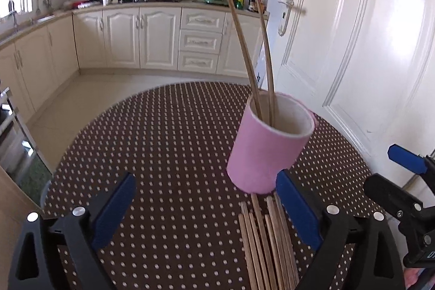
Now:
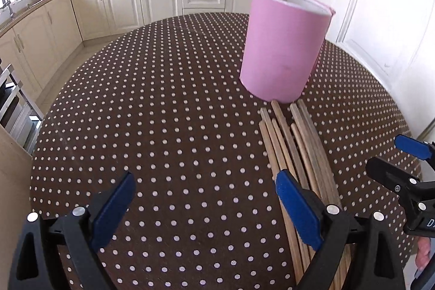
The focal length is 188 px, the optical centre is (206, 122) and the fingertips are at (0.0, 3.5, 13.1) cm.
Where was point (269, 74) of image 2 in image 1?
[251, 176]
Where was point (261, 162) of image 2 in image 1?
[237, 246]
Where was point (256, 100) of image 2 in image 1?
[238, 193]
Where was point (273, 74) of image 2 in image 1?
[254, 178]
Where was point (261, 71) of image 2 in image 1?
[245, 173]
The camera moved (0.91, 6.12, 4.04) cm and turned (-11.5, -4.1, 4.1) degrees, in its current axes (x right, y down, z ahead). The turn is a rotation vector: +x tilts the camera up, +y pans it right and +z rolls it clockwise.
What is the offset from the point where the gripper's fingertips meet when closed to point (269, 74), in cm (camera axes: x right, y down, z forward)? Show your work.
Same point in image 1: (251, 176)
Lens distortion: too large to triangulate
Depth by eye ≈ 16.5 cm
Right of the camera ≈ 5.9 cm
Down from the camera ≈ -4.4 cm
From the fingertips = (right, down, depth) - fingertips = (5.9, -4.4, 16.5) - (0.0, 3.5, 13.1) = (5.9, -7.9, 3.4) cm
Between the fingers? no
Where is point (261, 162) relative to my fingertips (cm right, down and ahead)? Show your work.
Same point in image 1: (237, 246)
Lens distortion: too large to triangulate
Depth by eye ≈ 14.3 cm
Right of the camera ≈ 4.4 cm
Down from the camera ≈ 3.2 cm
From the fingertips = (right, down, depth) - fingertips = (4.4, 3.2, 14.3) - (0.0, 3.5, 13.1) = (4.4, -0.3, 1.2) cm
Between the fingers? maybe
